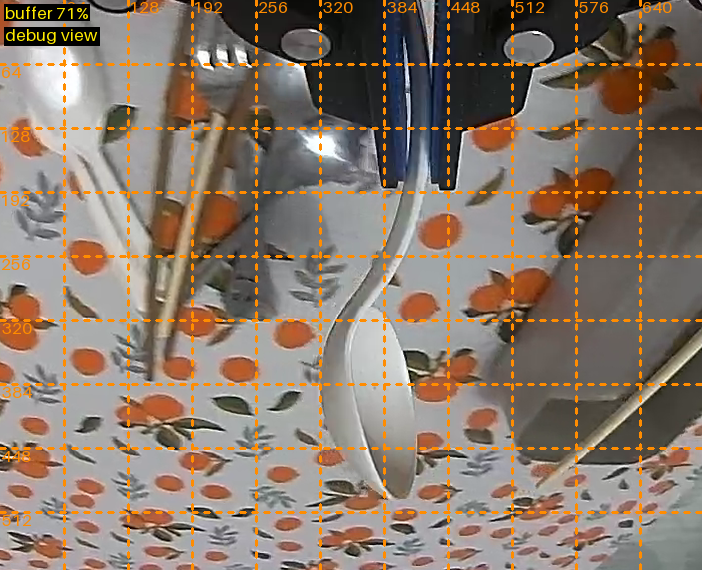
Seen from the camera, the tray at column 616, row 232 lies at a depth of 27 centimeters.
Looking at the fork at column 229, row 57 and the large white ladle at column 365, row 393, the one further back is the fork.
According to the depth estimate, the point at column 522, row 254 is 31 centimeters from the camera.
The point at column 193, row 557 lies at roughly 49 centimeters from the camera.
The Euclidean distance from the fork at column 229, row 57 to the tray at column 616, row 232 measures 19 centimeters.
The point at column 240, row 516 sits 45 centimeters from the camera.
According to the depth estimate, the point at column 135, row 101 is 23 centimeters from the camera.
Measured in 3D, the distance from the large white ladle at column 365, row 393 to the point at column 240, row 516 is 33 centimeters.
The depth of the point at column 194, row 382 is 34 centimeters.
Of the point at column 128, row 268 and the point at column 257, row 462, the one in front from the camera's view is the point at column 128, row 268.
